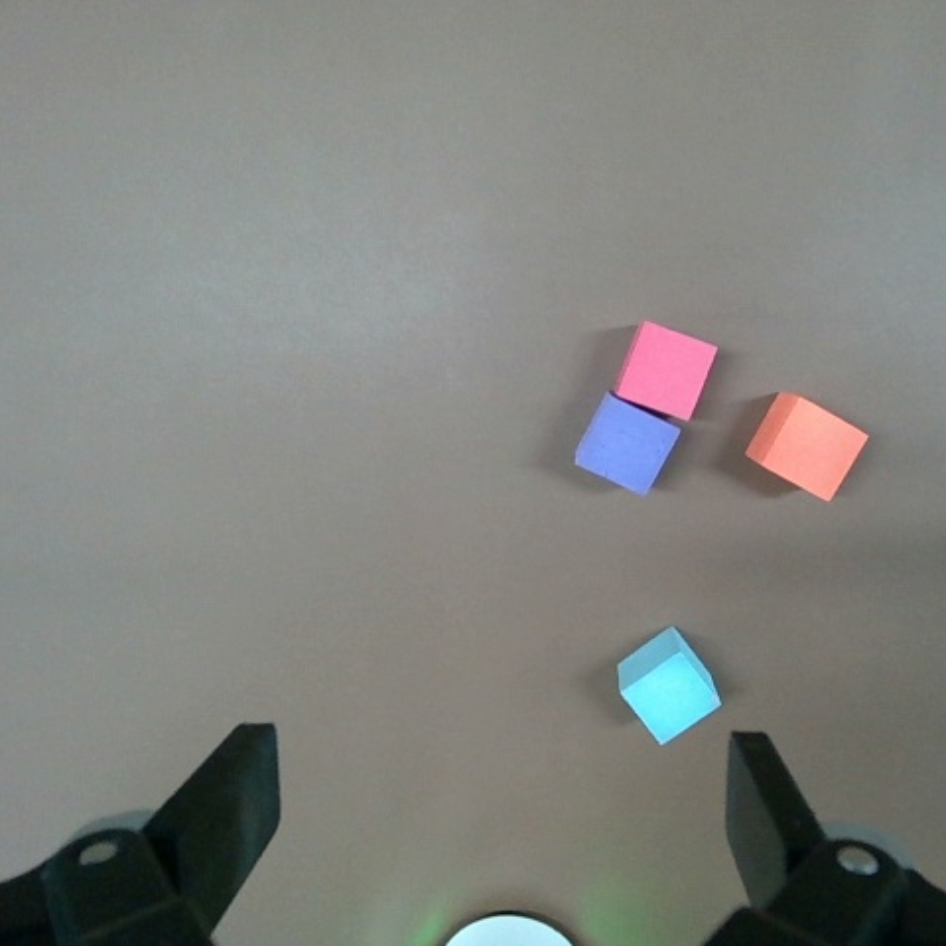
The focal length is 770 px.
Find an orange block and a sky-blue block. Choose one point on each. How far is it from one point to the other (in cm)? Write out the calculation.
Orange block: pixel (807, 444), depth ≈ 58.5 cm
Sky-blue block: pixel (667, 680), depth ≈ 62.5 cm
Gap in the image plane ≈ 21.7 cm
Depth gap = 62.5 - 58.5 = 4.0 cm
Total distance = √(gap in the image plane² + depth gap²) = √(21.7² + 4.0²) = 22.1 cm
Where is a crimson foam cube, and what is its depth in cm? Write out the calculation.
Position in the image: (667, 369)
Opposite edges: (652, 408), (679, 332)
Size in the image = √((679 - 652)² + (408 - 332)²) = 81 px
True size ≈ 6.0 cm
Distance = focal length · true size / size in the image = 770 · 6.0 / 81 = 57.0 cm
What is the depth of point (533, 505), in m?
0.662
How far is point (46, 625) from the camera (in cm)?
69.6
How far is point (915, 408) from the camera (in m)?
0.636
